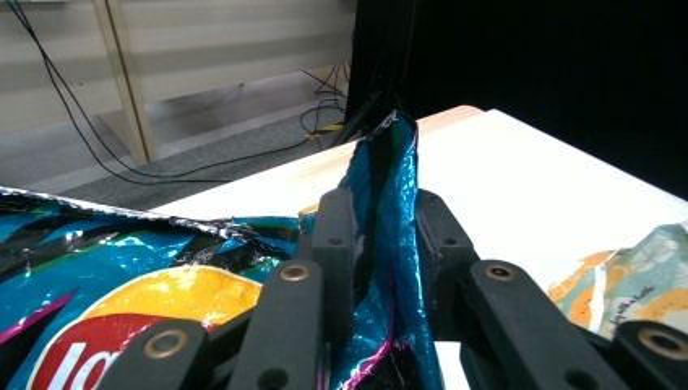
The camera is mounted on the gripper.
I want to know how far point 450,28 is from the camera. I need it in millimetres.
Roughly 1400 mm.
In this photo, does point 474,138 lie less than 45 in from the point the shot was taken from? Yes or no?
Yes.
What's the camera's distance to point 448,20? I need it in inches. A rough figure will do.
Roughly 55 in.
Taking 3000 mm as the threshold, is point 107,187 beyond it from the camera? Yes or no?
No.
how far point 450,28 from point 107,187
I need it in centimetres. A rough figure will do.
Roughly 144 cm.
